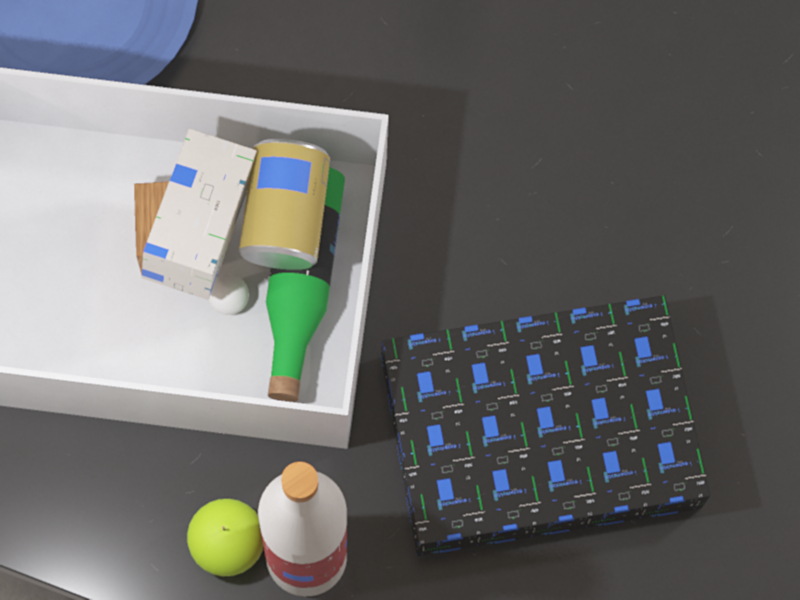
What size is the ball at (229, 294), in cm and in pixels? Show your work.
Real size ≈ 3.8 cm
Edge pixels: (223, 313), (236, 276)
Apparent size = √((236 − 223)² + (313 − 276)²) = 39 px
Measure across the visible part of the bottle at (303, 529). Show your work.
Real size ≈ 7.3 cm
Edge pixels: (261, 529), (346, 529)
Apparent size = 346 − 261 = 85 px
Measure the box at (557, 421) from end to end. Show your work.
Real size ≈ 28.0 cm
Edge pixels: (398, 448), (688, 400)
Apparent size = √((688 − 398)² + (448 − 400)²) = 294 px
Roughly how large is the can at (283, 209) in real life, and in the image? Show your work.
Real size ≈ 12.2 cm
Edge pixels: (276, 267), (293, 140)
Apparent size = √((293 − 276)² + (267 − 140)²) = 128 px
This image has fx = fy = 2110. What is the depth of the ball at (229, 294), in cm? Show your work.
Depth = focal length × real size / apparent size = 2110 × 3.8 / 39 = 205.6 cm
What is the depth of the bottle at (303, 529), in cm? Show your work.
Depth = focal length × real size / apparent size = 2110 × 7.3 / 85 = 181.2 cm
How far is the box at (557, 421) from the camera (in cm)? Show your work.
Depth = focal length × real size / apparent size = 2110 × 28.0 / 294 = 201.0 cm
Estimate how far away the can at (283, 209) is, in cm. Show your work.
Depth = focal length × real size / apparent size = 2110 × 12.2 / 128 = 201.1 cm
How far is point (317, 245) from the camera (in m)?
1.99
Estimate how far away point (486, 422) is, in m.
1.99
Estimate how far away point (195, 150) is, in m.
1.98
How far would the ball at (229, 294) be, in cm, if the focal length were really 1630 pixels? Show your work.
Depth = focal length × real size / apparent size = 1630 × 3.8 / 39 = 158.8 cm
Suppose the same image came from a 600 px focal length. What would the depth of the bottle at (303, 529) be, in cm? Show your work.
Depth = focal length × real size / apparent size = 600 × 7.3 / 85 = 51.5 cm
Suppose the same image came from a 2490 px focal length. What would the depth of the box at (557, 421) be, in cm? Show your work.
Depth = focal length × real size / apparent size = 2490 × 28.0 / 294 = 237.1 cm
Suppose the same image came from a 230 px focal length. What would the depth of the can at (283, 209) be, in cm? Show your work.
Depth = focal length × real size / apparent size = 230 × 12.2 / 128 = 21.9 cm
